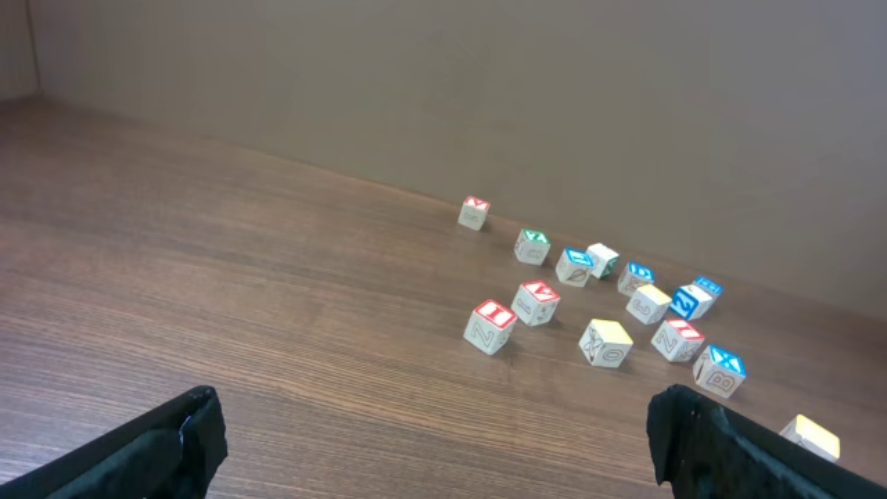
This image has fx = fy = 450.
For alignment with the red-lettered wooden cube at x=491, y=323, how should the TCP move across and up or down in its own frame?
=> It's 3.8 centimetres to the right and 14.3 centimetres down in the gripper's frame.
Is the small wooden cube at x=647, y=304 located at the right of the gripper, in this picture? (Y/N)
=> Y
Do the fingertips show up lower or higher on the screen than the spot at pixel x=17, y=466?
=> In the shot, the fingertips appear higher than the spot at pixel x=17, y=466.
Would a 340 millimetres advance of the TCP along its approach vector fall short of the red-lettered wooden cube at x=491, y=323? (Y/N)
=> N
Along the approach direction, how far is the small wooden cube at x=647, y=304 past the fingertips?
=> 33.8 centimetres.
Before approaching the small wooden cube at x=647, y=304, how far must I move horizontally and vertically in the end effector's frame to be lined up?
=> In the gripper frame, pointing the fingers straight at the small wooden cube at x=647, y=304 calls for a shift of 21.8 centimetres to the right and 19.2 centimetres down.
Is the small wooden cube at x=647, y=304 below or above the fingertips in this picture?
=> The small wooden cube at x=647, y=304 appears above the fingertips in the picture.
